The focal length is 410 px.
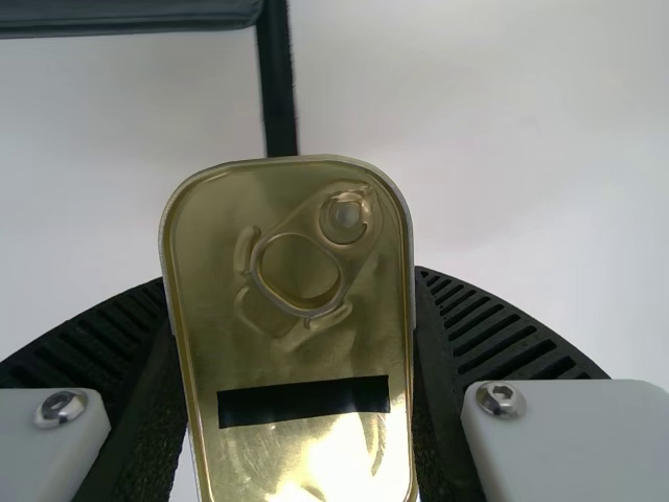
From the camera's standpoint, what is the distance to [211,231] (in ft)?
0.290

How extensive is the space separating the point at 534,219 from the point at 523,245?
0.017 metres

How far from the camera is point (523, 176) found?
0.238m

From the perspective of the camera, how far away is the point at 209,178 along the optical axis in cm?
8.7

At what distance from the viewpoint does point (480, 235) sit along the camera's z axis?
239mm

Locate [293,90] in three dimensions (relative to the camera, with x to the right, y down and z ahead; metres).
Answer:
(-0.024, -0.090, 0.229)

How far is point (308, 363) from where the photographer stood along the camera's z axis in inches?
3.68

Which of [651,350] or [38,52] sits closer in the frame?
[38,52]

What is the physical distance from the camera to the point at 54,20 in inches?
8.13

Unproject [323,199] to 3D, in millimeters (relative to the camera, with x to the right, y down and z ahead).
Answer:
(-3, -11, 89)

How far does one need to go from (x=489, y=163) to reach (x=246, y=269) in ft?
0.626

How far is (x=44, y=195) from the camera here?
0.226 m

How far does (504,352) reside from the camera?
0.079 meters

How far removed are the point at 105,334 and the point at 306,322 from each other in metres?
0.042

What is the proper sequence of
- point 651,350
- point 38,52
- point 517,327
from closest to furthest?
point 517,327 < point 38,52 < point 651,350

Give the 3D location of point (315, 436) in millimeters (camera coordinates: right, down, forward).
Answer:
(-5, 43, 95)

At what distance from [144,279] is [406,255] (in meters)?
0.187

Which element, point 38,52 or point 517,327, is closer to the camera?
point 517,327

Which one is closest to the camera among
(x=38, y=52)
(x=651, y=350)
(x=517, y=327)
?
(x=517, y=327)

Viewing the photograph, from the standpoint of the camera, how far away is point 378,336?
0.307ft

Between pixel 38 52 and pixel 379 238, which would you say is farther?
pixel 38 52

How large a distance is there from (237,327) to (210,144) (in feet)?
0.538

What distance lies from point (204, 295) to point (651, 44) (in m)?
0.291
